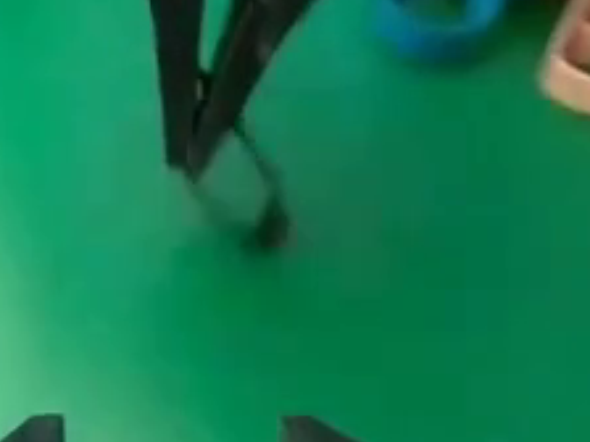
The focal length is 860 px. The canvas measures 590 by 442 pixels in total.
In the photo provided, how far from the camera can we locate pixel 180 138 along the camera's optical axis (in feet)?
0.78

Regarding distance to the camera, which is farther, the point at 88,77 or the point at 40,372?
the point at 88,77

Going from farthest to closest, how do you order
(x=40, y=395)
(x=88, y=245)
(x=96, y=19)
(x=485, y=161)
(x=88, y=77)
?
(x=96, y=19)
(x=88, y=77)
(x=485, y=161)
(x=88, y=245)
(x=40, y=395)

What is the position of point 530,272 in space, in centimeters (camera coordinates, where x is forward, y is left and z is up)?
(27.3, -6.7, -1.6)

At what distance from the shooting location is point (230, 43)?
0.744 ft

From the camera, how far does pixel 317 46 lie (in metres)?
0.35

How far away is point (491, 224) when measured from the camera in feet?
0.94

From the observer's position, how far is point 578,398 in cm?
24.3

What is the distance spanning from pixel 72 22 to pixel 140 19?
2.8 centimetres

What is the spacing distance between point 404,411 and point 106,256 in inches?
3.96

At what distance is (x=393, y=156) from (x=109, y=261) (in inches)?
4.08

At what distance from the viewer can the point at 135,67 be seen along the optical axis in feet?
1.09

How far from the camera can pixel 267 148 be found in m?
0.30

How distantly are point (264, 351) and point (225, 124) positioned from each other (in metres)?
0.06

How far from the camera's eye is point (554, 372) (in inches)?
9.78

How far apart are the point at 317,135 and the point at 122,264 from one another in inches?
3.43

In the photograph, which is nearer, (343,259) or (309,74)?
(343,259)

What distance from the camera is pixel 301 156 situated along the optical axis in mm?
303

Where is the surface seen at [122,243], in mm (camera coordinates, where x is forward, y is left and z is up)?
(269, 55, -7)

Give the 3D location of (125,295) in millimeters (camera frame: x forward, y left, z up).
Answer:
(255, 51, -22)

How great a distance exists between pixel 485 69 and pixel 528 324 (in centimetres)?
11.7

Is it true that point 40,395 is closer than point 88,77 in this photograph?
Yes

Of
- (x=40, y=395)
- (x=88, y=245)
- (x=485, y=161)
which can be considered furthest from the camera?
(x=485, y=161)
